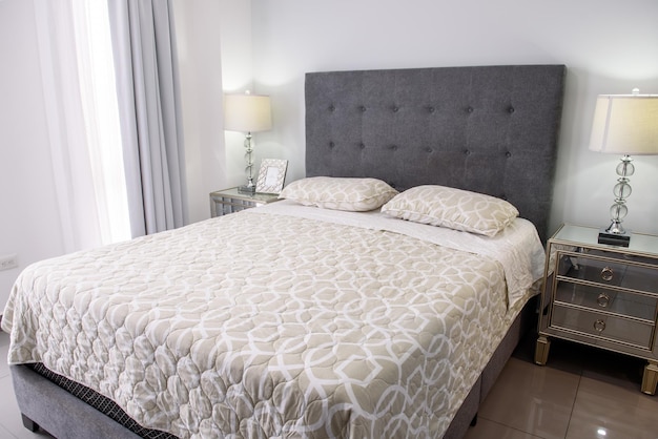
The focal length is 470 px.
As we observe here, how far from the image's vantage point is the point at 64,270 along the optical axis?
5.84 feet

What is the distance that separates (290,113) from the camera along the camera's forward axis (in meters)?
3.50

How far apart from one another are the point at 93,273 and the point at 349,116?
189 centimetres

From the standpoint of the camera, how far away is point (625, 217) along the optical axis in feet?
8.03

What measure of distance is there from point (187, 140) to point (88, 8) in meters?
1.02

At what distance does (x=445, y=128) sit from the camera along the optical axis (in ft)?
9.03

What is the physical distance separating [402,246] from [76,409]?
1405 millimetres

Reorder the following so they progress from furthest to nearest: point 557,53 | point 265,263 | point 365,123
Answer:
point 365,123
point 557,53
point 265,263

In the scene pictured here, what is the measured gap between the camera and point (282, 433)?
1.11m

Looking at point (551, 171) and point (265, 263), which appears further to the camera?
point (551, 171)

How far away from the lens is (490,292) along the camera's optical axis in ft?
5.95

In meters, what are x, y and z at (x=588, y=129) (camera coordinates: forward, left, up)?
(2.47, -1.36, 0.47)

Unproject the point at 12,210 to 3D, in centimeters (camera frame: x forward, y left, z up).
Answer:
(276, 186, 5)

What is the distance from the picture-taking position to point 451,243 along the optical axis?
2156 millimetres

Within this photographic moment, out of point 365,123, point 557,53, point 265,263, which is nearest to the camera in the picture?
point 265,263

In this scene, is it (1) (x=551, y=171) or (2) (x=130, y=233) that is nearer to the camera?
(1) (x=551, y=171)

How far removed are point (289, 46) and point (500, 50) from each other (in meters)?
1.49

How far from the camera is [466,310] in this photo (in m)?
1.59

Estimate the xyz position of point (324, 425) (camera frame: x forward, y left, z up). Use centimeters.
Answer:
(106, 1, -47)

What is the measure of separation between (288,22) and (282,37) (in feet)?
0.37

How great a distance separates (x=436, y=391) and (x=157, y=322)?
33.5 inches

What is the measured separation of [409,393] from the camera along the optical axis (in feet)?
4.04

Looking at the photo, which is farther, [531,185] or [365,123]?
[365,123]
